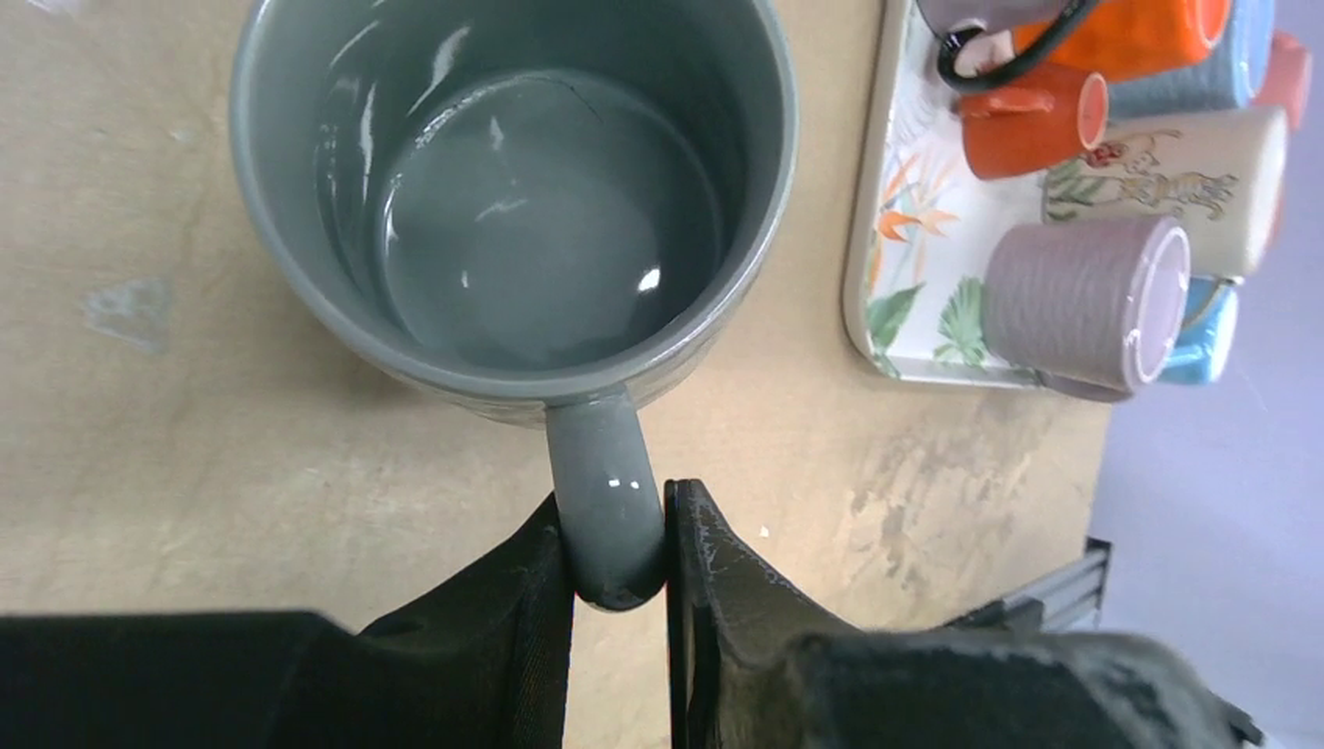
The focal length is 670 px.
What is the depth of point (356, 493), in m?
0.190
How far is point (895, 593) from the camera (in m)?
0.418
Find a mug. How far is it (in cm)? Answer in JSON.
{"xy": [1193, 164], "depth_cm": 39.0}
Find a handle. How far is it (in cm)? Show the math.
Position in the image: (609, 506)
Edge pixels: (560, 513), (656, 492)
Span in the image = sqrt((656 - 560)^2 + (513 - 492)^2) = 98 px
Real span ≈ 1.7 cm
Distance = focal length * real span / span in the image = 670 * 1.7 / 98 = 11.6 cm
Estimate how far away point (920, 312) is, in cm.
37.4
